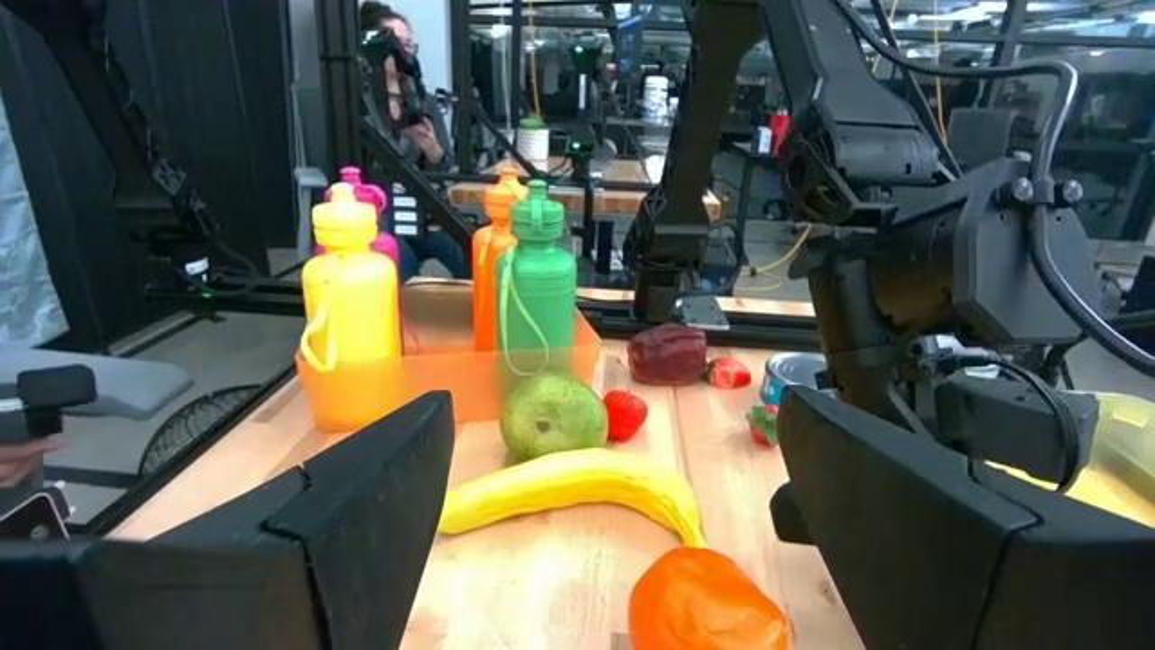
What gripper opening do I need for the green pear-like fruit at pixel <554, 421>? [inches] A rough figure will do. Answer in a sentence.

From the image, the width of the green pear-like fruit at pixel <554, 421> is estimated at 3 inches.

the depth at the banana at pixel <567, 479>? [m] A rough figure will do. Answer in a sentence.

Relative to the camera, the banana at pixel <567, 479> sits at a depth of 0.40 meters.

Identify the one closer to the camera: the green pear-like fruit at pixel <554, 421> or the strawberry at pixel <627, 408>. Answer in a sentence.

Comparing how far the green pear-like fruit at pixel <554, 421> and the strawberry at pixel <627, 408> are from the camera, the nearer is the green pear-like fruit.

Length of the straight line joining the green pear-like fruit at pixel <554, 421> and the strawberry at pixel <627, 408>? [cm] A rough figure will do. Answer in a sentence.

A string stretched from the green pear-like fruit at pixel <554, 421> to the strawberry at pixel <627, 408> would measure 9 centimeters.

